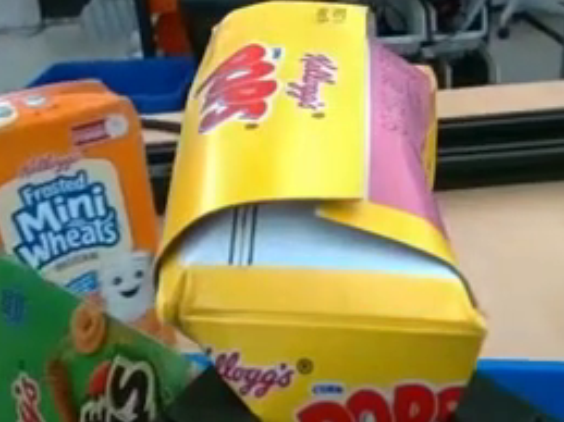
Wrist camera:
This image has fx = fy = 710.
Input: ok so point 523,16 and point 20,188, which one is further away from the camera in this shot
Reply in plain English.
Output: point 523,16
Input: Does point 541,46 lie farther from the camera than the yellow box @ 314,275? Write 1 for yes and 0 for no.
Output: 1
Input: depth from camera for point 81,172
Reply in plain English.
Output: Close to 273 mm.
Input: How far away from the viewer does point 116,268 sit? Reply in plain English.
Output: Looks like 293 mm.
Input: Guess how far point 109,22 is from the lens. Reply in plain English.
Output: The camera is 2491 mm from point 109,22.
